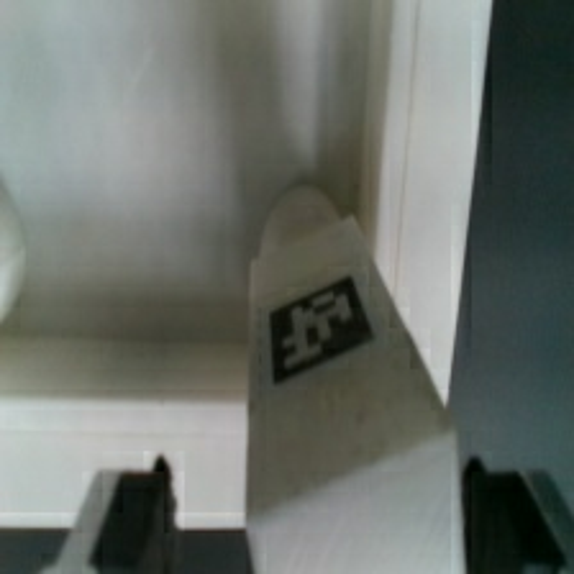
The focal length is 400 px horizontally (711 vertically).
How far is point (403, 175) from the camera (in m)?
0.119
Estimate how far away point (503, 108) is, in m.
0.147
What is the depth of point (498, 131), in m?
0.148
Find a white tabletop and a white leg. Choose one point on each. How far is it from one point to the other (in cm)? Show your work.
White tabletop: at (155, 180), depth ≈ 14.1 cm
White leg: at (329, 385), depth ≈ 7.3 cm
Difference in the image plane ≈ 6.2 cm
Depth difference = 14.1 − 7.3 = 6.8 cm
Total distance = √(difference in the image plane² + depth difference²) = √(6.2² + 6.8²) = 9.2 cm
